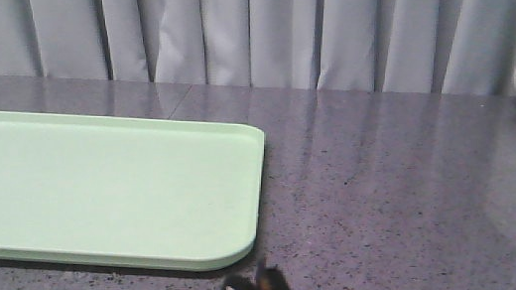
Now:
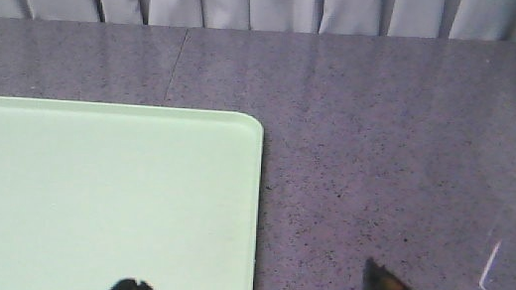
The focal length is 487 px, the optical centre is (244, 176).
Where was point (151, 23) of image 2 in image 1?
[157, 80]
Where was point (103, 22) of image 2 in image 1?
[112, 79]
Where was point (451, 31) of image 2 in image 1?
[442, 88]
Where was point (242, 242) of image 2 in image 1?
[244, 210]
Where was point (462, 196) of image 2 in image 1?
[475, 185]
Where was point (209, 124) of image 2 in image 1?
[211, 136]
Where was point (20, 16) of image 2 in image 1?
[33, 74]
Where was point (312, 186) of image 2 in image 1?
[316, 176]
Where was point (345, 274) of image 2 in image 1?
[358, 235]
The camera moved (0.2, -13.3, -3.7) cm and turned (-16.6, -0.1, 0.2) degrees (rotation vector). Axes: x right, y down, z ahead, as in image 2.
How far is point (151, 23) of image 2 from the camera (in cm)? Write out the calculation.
In image 1: (157, 80)
Lens distortion: small
Without the rotation = (157, 80) rotated by (16.6, 0.1, -0.2) degrees = (148, -80)
Parallax in y = -80 - 23 = -103 px
Pixels from centre = -80 - 176 = -256 px
Depth = (focal length * move down - pixels from centre * move ahead) / parallax = (487 * (-13.3) - (-256) * (-3.7)) / (-103) = (-6477.1 - 947.2) / (-103) = -7424.3 / (-103) = 72.1 cm
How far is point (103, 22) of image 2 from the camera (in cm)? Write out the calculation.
In image 1: (112, 79)
Lens distortion: small
Without the rotation = (112, 79) rotated by (16.6, 0.1, -0.2) degrees = (98, -81)
Parallax in y = -81 - 22 = -103 px
Pixels from centre = -81 - 176 = -257 px
Depth = (focal length * move down - pixels from centre * move ahead) / parallax = (487 * (-13.3) - (-257) * (-3.7)) / (-103) = (-6477.1 - 950.9) / (-103) = -7428 / (-103) = 72.1 cm
